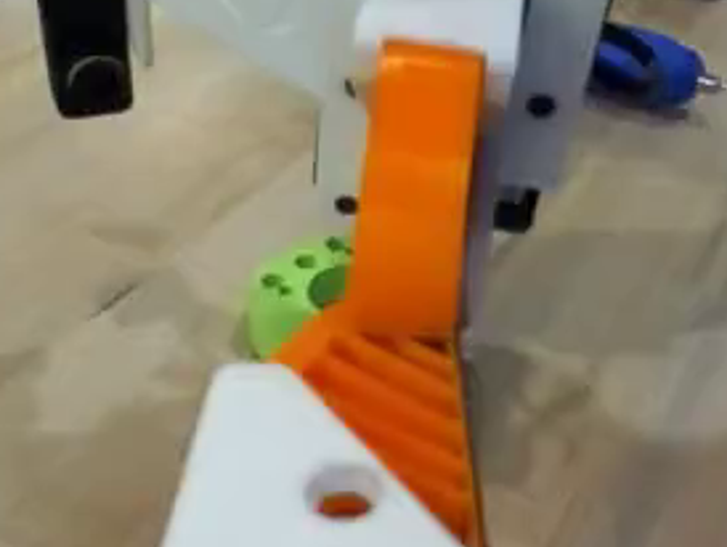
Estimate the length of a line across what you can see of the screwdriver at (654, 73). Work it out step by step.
Actual span ~ 4.6 cm
Edge pixels: (643, 107), (668, 34)
Apparent span = sqrt((668 - 643)**2 + (107 - 34)**2) = 77 px
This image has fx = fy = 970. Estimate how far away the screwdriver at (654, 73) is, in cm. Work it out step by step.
Depth = focal length * actual span / apparent span = 970 * 4.6 / 77 = 57.9 cm
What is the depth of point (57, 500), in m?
0.341
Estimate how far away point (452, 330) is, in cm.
16.4
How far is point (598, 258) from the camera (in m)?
0.484
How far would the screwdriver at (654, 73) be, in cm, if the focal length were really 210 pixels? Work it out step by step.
Depth = focal length * actual span / apparent span = 210 * 4.6 / 77 = 12.5 cm
